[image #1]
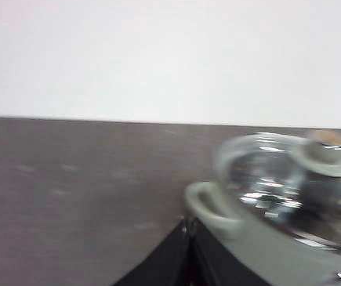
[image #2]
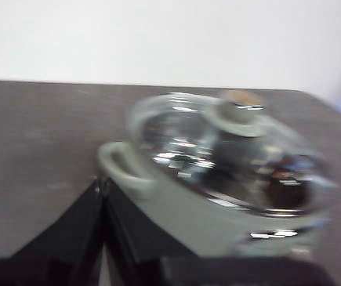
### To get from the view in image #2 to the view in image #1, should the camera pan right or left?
left

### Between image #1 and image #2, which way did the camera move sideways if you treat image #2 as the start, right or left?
left

